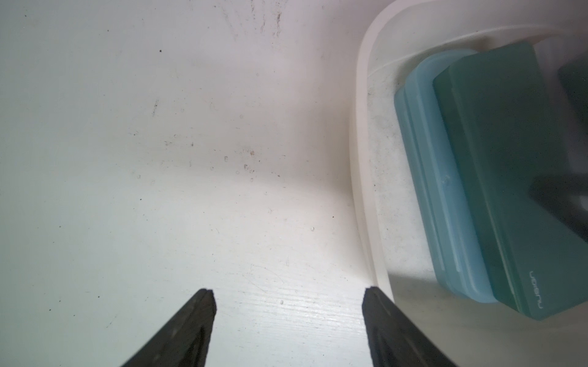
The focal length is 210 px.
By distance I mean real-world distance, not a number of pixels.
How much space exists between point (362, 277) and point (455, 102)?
173mm

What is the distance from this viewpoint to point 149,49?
0.214m

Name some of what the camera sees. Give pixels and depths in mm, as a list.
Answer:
- light blue case [423, 174]: 202 mm

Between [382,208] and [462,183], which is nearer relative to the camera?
[462,183]

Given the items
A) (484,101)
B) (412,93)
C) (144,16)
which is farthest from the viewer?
(144,16)

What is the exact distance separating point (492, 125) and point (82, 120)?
37.3 centimetres

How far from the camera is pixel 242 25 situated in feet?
0.723

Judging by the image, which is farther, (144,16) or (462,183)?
(144,16)

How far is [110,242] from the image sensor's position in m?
0.204

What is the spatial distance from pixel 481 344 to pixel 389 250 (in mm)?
140

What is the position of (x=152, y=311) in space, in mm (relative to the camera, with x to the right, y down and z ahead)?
(-138, 121, 204)

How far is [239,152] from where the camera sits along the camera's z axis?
0.215 meters

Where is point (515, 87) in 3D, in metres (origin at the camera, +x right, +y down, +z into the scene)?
(0.180, -0.071, 0.164)

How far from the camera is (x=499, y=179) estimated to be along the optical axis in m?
0.159

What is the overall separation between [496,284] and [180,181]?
0.978 feet

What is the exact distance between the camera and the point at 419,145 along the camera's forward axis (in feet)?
0.656

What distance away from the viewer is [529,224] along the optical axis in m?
0.158

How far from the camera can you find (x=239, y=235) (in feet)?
0.694
